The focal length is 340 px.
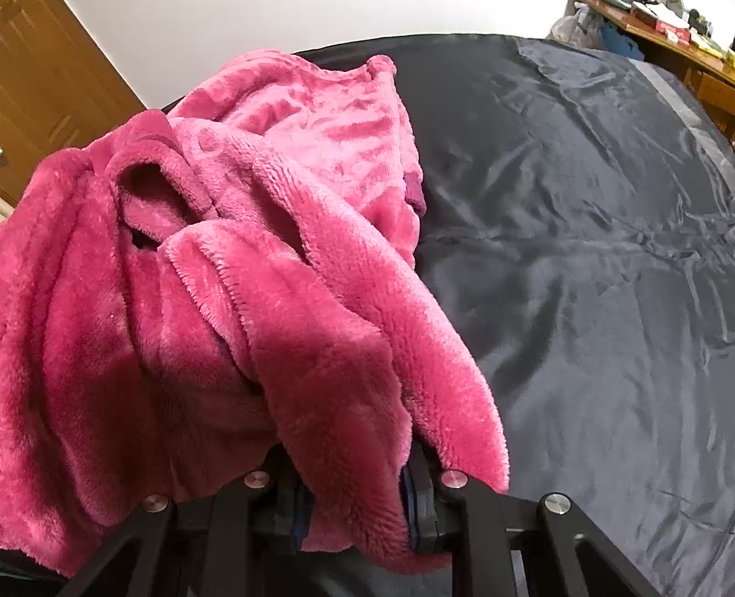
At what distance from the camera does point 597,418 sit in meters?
0.16

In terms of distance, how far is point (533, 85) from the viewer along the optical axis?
30.1 cm

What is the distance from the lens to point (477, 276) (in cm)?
21.9

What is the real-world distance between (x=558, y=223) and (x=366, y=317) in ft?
0.66

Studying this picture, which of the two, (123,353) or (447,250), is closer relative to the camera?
(123,353)

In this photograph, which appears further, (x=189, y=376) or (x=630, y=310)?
(x=630, y=310)

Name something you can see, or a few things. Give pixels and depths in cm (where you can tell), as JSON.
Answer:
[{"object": "cluttered wooden desk", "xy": [712, 62]}, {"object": "black sheet", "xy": [602, 269], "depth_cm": 20.1}, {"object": "garment", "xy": [131, 296], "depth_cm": 9.8}]

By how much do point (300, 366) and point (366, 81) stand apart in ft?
0.98

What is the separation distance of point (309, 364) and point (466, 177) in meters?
0.23

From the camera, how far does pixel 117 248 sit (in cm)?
9.9

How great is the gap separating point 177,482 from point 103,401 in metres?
0.04

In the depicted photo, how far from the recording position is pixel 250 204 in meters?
0.11

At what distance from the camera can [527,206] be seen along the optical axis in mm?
234

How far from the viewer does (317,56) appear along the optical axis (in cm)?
40.0

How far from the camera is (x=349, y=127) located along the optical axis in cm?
23.3

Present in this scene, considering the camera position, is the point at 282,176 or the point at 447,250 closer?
the point at 282,176

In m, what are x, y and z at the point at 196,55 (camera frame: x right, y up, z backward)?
(-0.801, 1.195, -1.179)

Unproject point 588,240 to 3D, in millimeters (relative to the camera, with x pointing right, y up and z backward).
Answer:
(163, 45, -212)
